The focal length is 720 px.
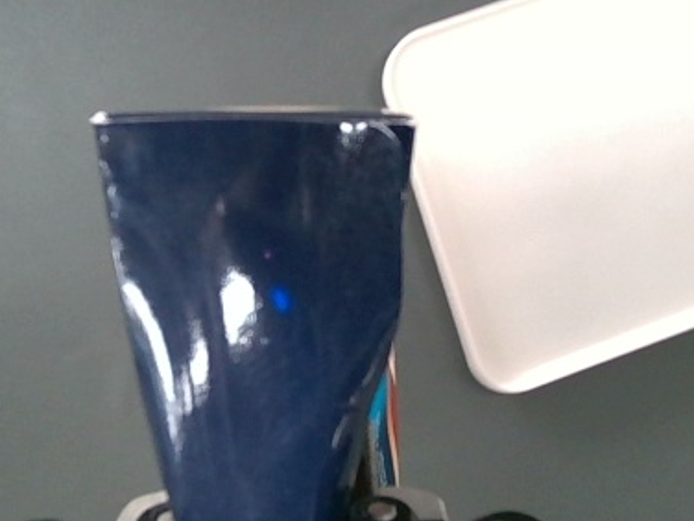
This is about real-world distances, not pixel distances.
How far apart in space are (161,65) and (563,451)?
401 millimetres

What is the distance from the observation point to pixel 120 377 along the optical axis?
495mm

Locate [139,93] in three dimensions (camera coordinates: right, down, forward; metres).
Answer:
(-0.137, -0.110, 0.463)

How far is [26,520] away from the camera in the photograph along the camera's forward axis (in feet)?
1.651

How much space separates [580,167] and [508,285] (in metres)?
0.098

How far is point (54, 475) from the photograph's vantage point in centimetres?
50.0

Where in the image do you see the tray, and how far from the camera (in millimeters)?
(665,133), 511 millimeters

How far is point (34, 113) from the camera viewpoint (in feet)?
1.498

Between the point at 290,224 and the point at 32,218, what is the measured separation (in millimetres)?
429

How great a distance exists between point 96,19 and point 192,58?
0.065 meters

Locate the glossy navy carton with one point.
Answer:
(257, 355)

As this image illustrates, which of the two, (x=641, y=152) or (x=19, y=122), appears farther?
(x=641, y=152)

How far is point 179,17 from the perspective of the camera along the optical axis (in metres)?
0.456

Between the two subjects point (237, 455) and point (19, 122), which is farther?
point (19, 122)

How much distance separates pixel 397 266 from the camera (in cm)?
9.6

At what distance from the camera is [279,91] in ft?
1.554

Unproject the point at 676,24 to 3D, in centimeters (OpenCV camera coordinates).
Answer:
(23.3, -16.6, 49.7)

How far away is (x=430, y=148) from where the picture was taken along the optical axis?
49.1 centimetres

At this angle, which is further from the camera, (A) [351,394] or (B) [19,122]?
(B) [19,122]
